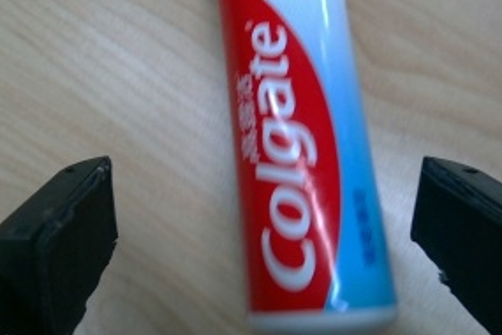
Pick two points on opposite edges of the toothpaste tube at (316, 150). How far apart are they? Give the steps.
Actual span ≈ 3.5 cm
Edges: (236, 159), (368, 145)
Apparent span = √((368 − 236)² + (159 − 145)²) = 133 px
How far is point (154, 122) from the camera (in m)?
0.138
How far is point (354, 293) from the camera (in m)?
0.089
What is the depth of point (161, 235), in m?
0.127
